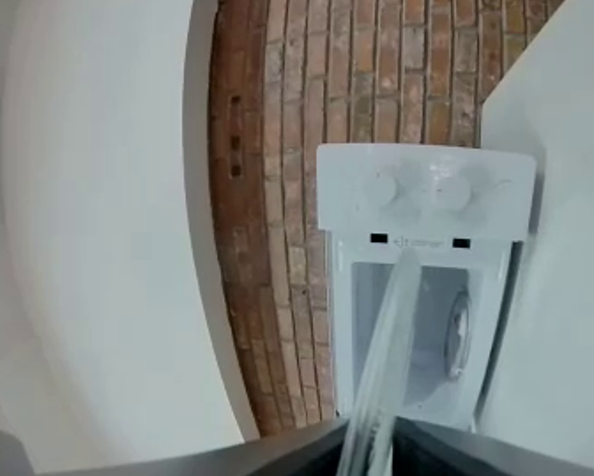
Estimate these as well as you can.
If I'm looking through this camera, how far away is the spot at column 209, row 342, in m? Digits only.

0.754

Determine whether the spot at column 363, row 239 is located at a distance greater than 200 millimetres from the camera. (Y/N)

Y

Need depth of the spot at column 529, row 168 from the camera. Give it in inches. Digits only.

8.4

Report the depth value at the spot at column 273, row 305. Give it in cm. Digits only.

81.9

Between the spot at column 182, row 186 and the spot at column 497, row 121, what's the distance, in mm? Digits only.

700

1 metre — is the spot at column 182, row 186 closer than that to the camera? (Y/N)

Y

